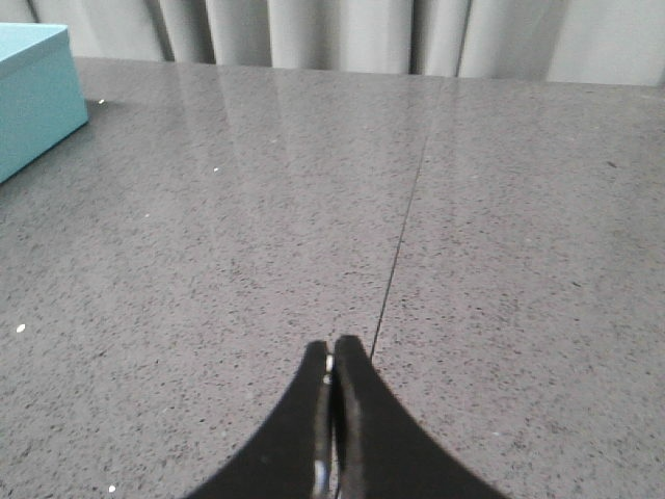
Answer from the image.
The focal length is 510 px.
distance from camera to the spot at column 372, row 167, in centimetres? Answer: 48.3
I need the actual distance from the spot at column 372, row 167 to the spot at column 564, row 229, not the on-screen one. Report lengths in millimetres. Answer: 175
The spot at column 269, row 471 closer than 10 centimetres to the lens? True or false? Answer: true
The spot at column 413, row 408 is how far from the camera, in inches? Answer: 11.2
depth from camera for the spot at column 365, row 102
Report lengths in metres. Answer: 0.597
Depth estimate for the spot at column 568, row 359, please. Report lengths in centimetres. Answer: 30.3
